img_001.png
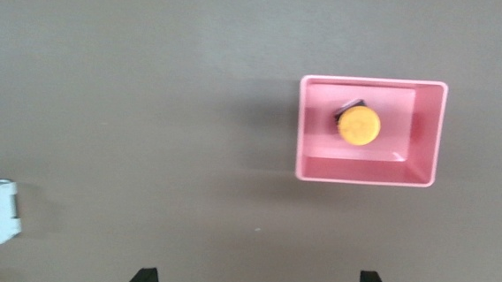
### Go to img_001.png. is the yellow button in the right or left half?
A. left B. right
B

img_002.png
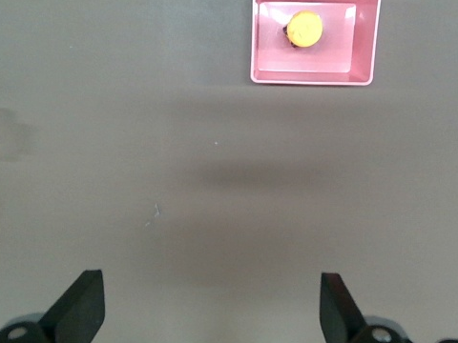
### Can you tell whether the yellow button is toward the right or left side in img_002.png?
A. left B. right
B

